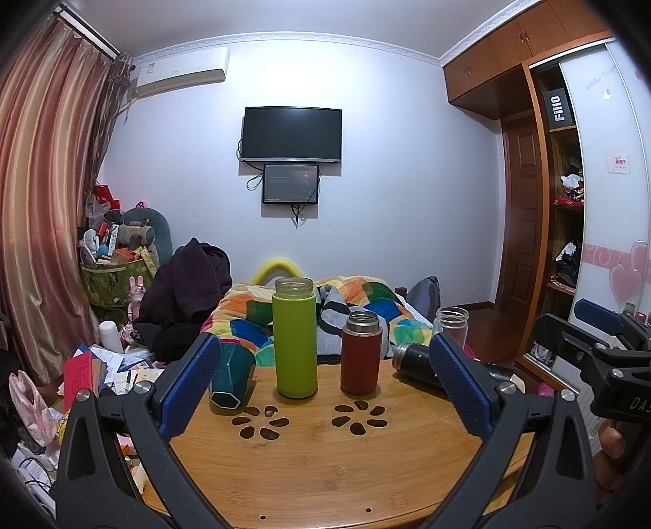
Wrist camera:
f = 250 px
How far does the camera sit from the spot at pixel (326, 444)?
I'd say 248 mm.
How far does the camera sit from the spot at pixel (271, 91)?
I'd say 1619 mm.
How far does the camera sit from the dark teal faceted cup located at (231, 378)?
I'd say 305 mm.
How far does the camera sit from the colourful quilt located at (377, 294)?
I'd say 1061 mm.
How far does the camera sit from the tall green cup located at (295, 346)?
I'd say 336 mm.
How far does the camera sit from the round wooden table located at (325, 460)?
I'd say 221 mm.
